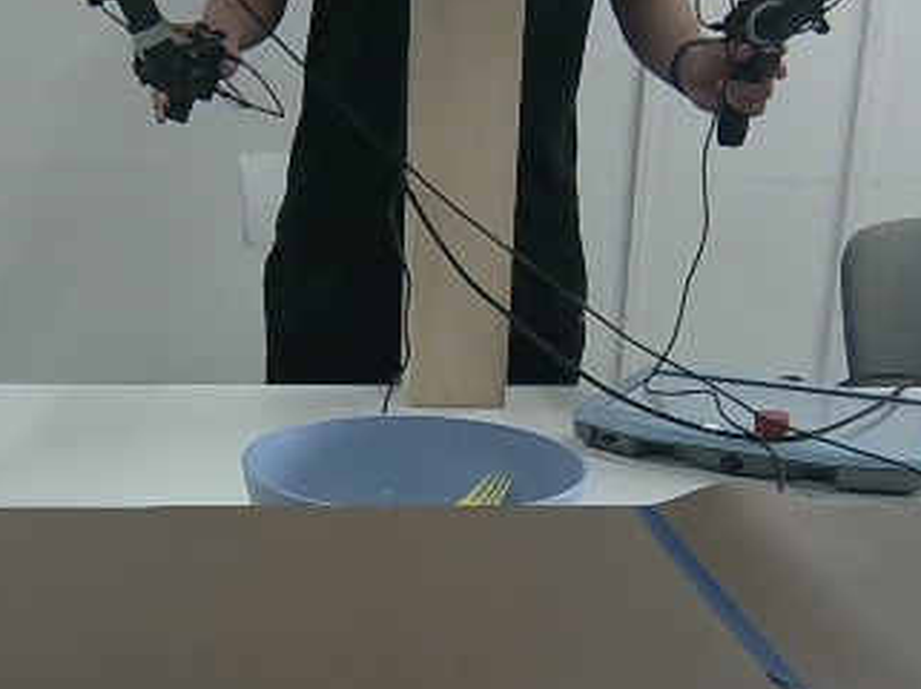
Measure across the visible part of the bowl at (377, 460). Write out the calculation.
True size ≈ 19.4 cm
Opposite edges: (245, 459), (581, 459)
Size in pixels = 581 − 245 = 336 px
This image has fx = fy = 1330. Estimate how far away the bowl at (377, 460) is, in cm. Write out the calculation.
Distance = focal length × true size ÷ size in pixels = 1330 × 19.4 ÷ 336 = 76.8 cm
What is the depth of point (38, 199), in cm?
239.3
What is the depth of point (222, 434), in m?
1.152
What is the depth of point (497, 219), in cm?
120.8
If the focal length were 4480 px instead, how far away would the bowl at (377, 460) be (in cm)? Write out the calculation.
Distance = focal length × true size ÷ size in pixels = 4480 × 19.4 ÷ 336 = 258.7 cm
